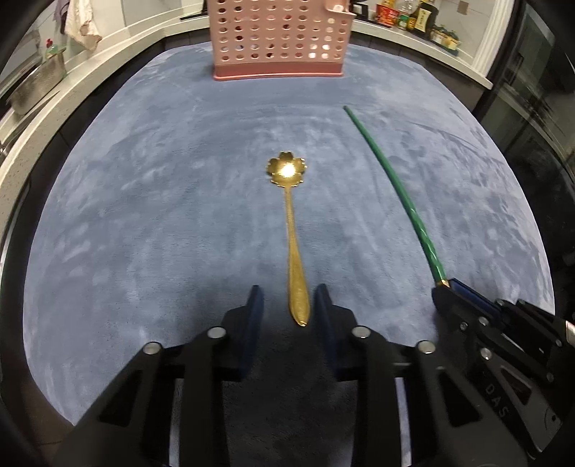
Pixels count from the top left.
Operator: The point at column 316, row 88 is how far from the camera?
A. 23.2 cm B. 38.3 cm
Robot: A
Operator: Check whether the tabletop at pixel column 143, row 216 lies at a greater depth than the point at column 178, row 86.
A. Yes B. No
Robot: B
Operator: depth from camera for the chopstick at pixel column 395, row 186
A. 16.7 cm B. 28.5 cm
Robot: A
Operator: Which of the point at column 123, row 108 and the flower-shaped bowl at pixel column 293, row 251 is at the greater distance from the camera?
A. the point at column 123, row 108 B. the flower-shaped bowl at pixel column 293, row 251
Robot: A
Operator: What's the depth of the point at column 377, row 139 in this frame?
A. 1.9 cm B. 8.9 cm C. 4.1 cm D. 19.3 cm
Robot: D
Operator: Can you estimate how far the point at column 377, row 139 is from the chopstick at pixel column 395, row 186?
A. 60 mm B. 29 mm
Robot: A
